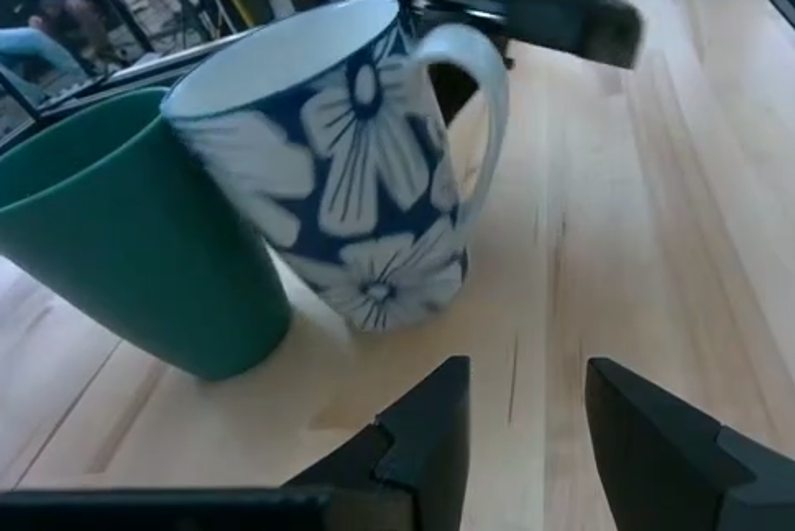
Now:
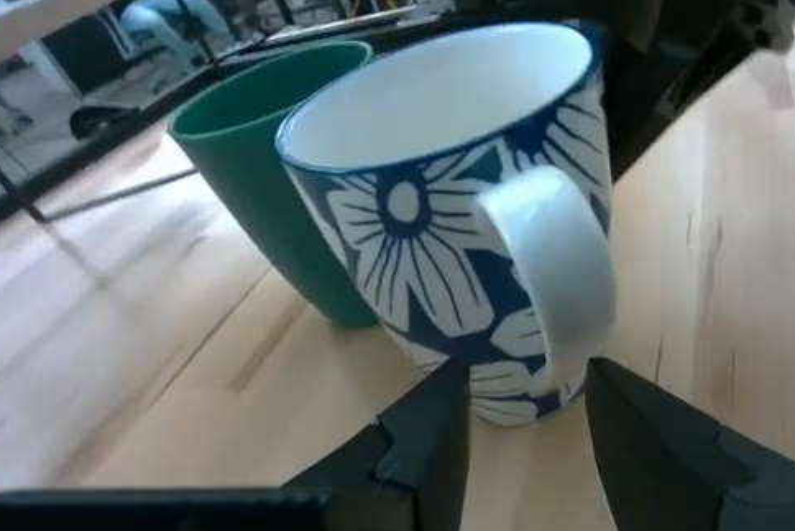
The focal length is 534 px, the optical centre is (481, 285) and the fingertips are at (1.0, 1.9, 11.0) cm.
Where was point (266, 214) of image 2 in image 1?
[105, 282]
